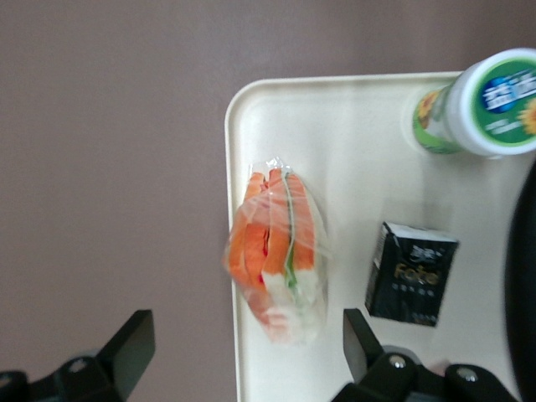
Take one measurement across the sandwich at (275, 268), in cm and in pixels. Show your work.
Real span ≈ 13.1 cm
Opposite edges: (274, 340), (278, 166)
Span in the image = sqrt((278 - 274)^2 + (340 - 166)^2) = 174 px
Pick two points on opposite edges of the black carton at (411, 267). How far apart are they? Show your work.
Real span ≈ 7.2 cm
Opposite edges: (400, 321), (420, 230)
Span in the image = sqrt((420 - 400)^2 + (321 - 230)^2) = 93 px
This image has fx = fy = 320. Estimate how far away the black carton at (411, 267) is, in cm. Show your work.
Depth = focal length * real span / span in the image = 320 * 7.2 / 93 = 24.8 cm
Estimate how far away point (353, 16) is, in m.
0.246
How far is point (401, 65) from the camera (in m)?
0.248
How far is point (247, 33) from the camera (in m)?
0.255
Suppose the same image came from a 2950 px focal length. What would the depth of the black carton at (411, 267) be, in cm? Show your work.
Depth = focal length * real span / span in the image = 2950 * 7.2 / 93 = 228.4 cm
